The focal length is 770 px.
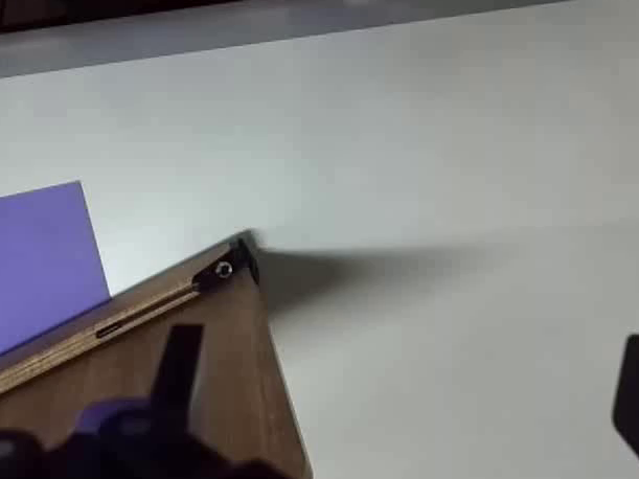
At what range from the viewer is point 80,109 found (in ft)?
1.932

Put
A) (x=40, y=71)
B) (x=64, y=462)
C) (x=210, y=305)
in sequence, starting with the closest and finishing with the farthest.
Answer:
(x=64, y=462), (x=210, y=305), (x=40, y=71)

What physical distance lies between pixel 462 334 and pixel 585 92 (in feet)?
0.687

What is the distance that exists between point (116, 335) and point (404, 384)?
0.233 m

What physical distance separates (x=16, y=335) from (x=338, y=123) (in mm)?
306

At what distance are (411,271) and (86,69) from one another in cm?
29.9

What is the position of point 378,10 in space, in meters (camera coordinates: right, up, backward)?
(0.044, 0.174, -0.596)

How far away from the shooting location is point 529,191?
61.5 centimetres

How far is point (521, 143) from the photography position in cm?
61.1

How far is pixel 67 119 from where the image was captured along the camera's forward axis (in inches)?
23.19

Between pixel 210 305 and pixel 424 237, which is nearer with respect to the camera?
pixel 210 305

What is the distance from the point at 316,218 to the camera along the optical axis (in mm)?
606

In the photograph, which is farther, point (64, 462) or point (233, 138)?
point (233, 138)

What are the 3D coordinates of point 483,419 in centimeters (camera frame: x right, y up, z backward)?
(13.3, -14.8, -63.1)

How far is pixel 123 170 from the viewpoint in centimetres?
59.5

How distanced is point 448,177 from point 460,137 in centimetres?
3.2

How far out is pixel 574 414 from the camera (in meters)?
0.636

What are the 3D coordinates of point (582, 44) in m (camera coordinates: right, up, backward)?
(0.199, 0.148, -0.607)

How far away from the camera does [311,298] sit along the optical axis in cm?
61.2

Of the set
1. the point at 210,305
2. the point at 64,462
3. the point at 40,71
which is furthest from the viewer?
the point at 40,71

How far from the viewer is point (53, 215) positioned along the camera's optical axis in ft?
1.949

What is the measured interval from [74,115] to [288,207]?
0.592 feet

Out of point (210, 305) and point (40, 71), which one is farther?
point (40, 71)
